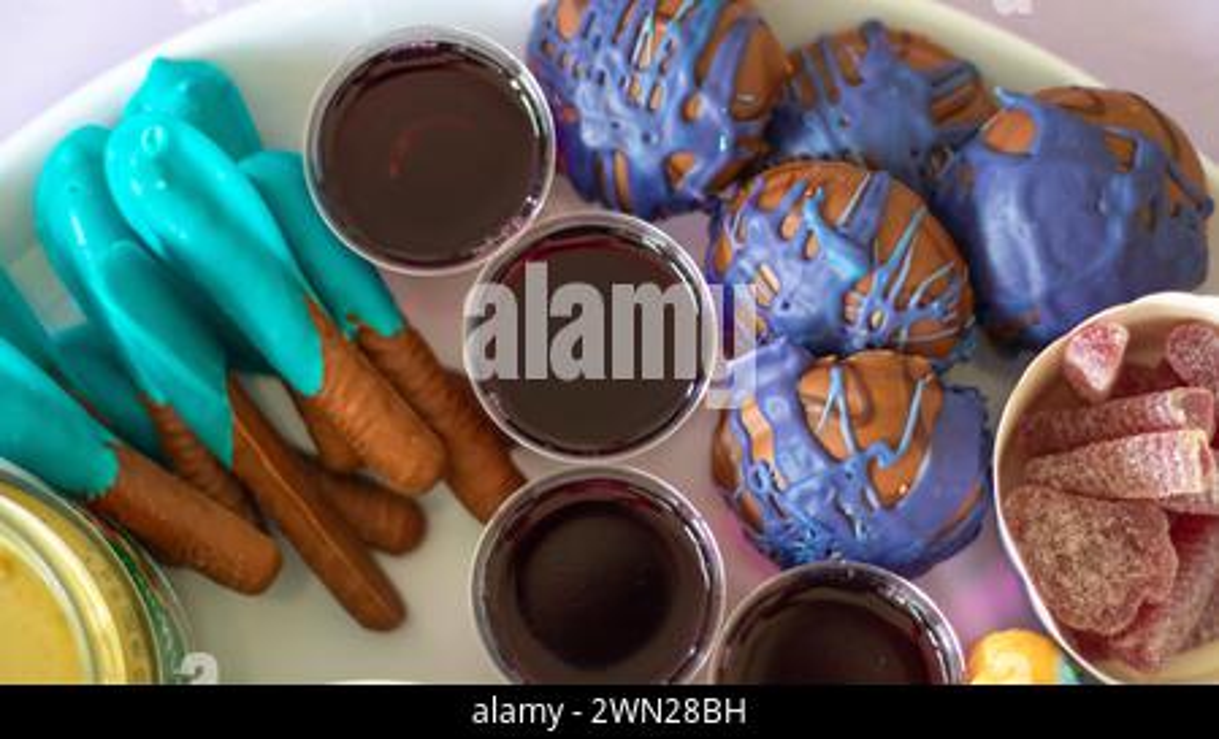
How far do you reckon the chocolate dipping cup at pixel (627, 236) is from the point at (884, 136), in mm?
Best guess: 49 mm.
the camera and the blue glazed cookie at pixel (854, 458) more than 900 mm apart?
No.
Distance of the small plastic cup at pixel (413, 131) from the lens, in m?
Looks like 0.422 m.
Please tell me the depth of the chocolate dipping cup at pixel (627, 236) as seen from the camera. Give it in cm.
Depth: 42.2 cm.
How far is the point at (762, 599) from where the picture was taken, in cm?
Its depth is about 40.3 cm.
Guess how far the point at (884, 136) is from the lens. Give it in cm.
41.1 cm or so.
